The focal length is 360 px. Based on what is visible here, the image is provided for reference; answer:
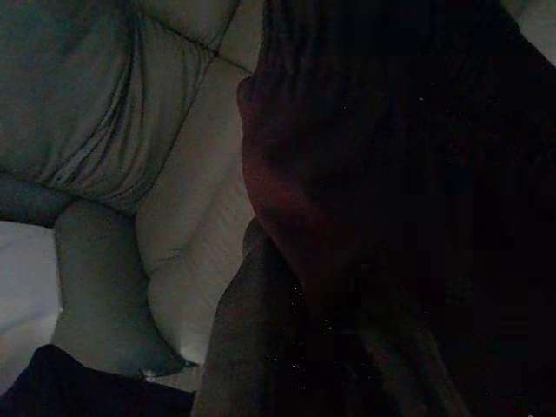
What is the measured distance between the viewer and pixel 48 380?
415mm

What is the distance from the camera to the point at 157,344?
2.080 ft

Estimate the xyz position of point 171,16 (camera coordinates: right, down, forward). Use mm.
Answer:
(-245, -444, 792)

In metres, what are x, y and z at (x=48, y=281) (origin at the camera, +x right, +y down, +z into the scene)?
(-0.489, 0.153, 0.737)

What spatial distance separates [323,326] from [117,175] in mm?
855

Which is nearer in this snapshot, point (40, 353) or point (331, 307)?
point (331, 307)

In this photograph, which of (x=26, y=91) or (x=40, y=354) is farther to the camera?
(x=26, y=91)

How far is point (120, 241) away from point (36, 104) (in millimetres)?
336

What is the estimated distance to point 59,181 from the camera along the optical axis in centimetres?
81.8

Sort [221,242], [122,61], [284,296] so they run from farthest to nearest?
[122,61], [221,242], [284,296]

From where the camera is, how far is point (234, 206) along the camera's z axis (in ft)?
1.974

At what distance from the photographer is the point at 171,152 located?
823 mm

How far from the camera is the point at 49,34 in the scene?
69.0 centimetres

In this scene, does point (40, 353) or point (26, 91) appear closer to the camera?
point (40, 353)

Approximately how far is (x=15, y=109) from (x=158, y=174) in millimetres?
308

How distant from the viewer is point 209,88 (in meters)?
0.772

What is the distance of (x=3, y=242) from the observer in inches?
29.94

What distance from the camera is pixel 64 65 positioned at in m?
0.714

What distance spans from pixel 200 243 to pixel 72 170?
38.5 cm

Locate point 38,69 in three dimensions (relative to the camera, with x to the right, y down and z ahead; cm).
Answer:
(-48.5, -28.3, 69.9)

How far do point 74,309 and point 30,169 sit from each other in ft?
1.145

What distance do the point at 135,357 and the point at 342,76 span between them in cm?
65.1

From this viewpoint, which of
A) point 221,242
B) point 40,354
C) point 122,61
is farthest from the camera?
point 122,61
